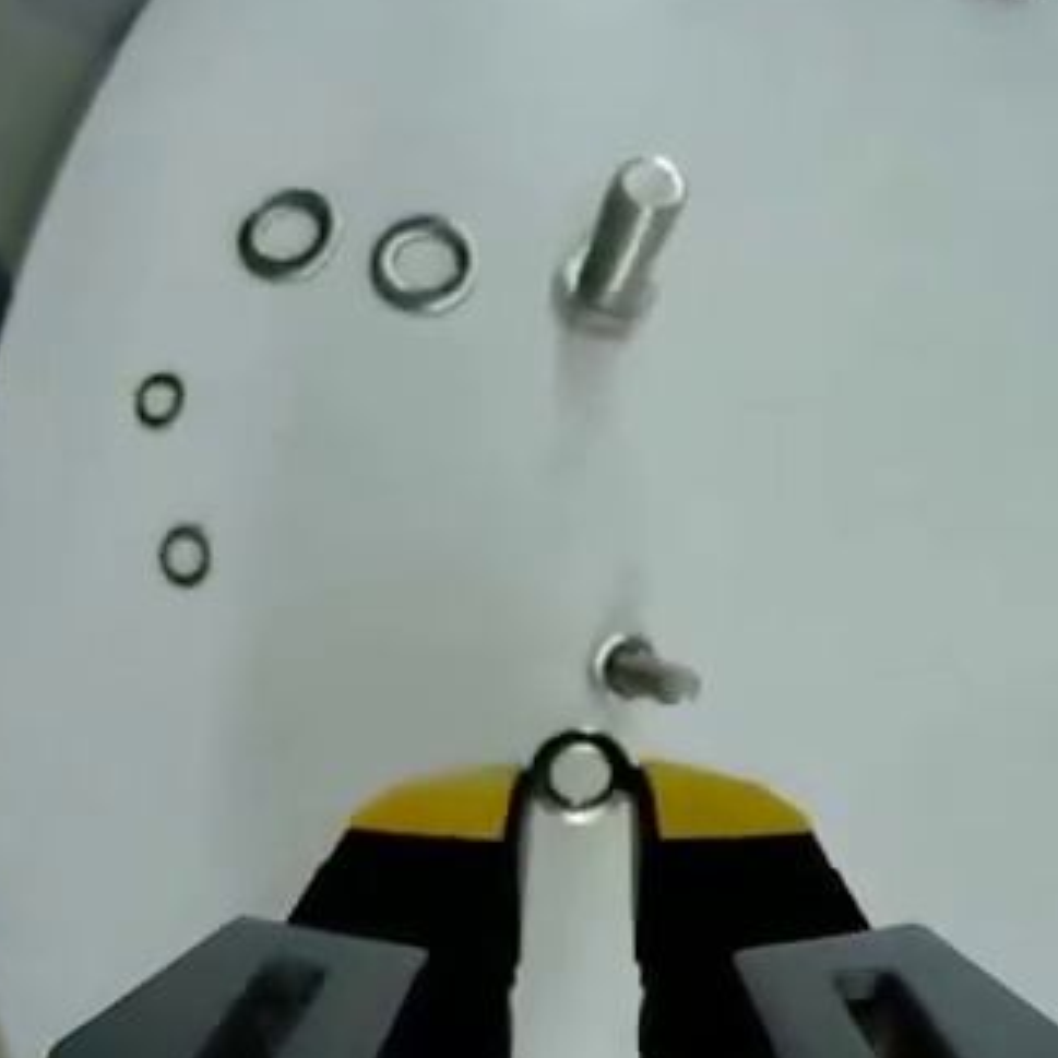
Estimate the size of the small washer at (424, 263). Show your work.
Physical size ≈ 3.4 cm
Edges: (371, 263), (473, 263)
Size in pixels = 473 − 371 = 102 px
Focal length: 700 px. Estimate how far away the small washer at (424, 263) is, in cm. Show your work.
Distance = focal length × physical size ÷ size in pixels = 700 × 3.4 ÷ 102 = 23.3 cm
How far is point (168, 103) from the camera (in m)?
0.222
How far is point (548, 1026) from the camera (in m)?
0.170
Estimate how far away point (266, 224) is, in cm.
21.5
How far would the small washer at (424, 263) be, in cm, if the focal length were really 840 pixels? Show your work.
Distance = focal length × physical size ÷ size in pixels = 840 × 3.4 ÷ 102 = 28.0 cm
